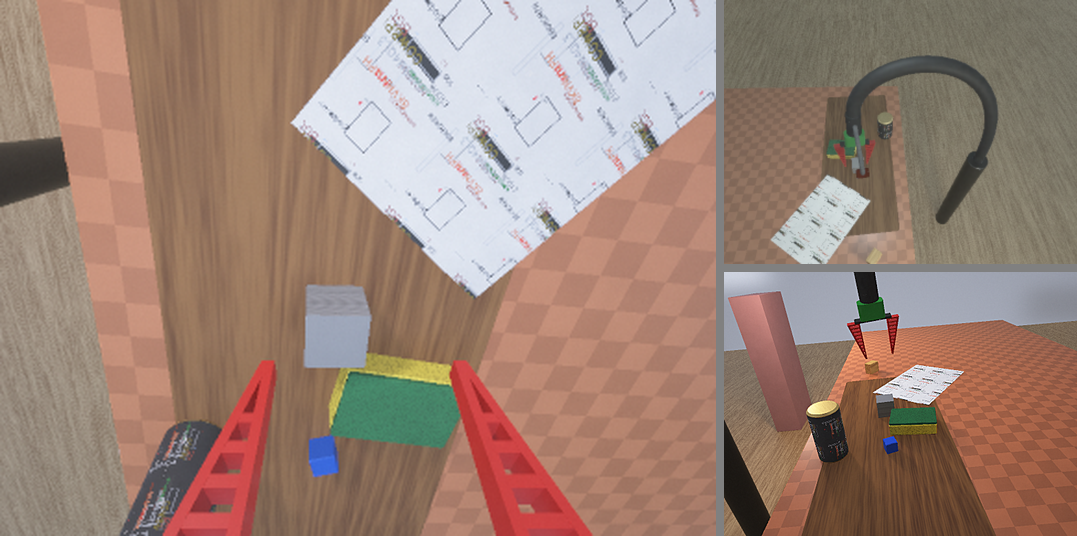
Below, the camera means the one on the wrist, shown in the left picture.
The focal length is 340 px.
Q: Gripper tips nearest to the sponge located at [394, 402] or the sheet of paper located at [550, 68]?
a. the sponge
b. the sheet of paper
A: a. the sponge
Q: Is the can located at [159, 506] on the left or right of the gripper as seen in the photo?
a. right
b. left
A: b. left
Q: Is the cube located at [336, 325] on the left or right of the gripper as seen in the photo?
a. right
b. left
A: b. left
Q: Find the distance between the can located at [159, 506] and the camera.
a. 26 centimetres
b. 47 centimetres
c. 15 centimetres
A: a. 26 centimetres
